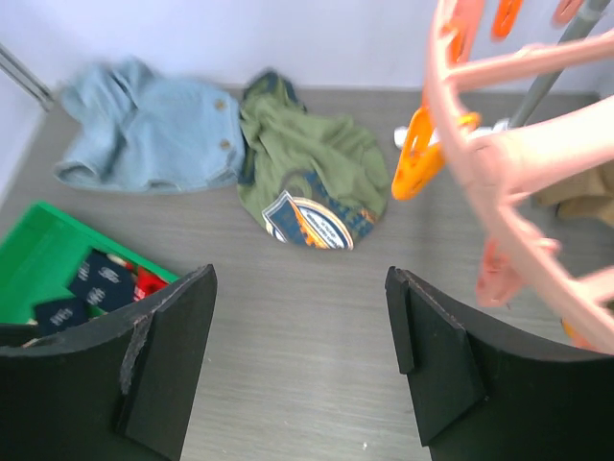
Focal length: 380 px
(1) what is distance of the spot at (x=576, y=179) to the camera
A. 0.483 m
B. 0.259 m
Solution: A. 0.483 m
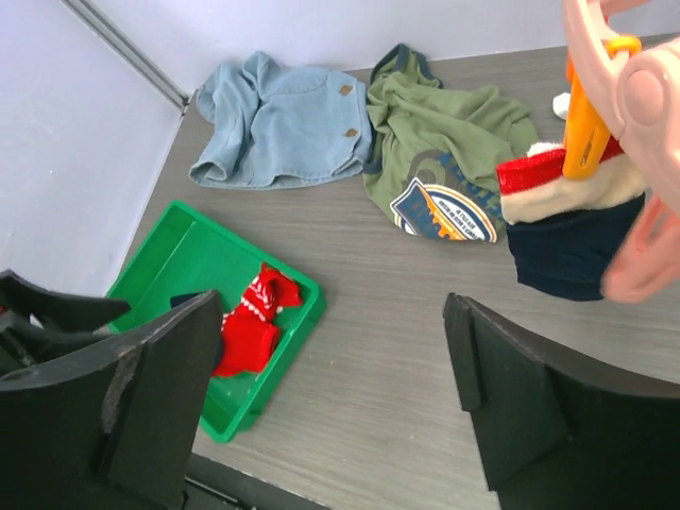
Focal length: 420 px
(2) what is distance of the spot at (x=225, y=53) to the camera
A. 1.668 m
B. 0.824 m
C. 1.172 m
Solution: B. 0.824 m
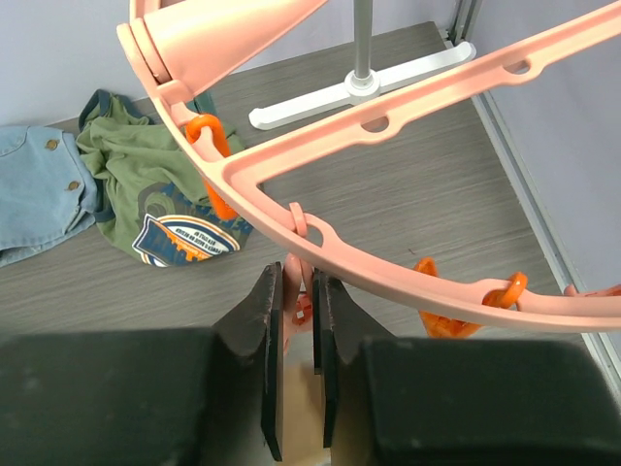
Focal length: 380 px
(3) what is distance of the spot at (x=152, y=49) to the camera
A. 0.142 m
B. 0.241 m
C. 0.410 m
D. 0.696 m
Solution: A. 0.142 m
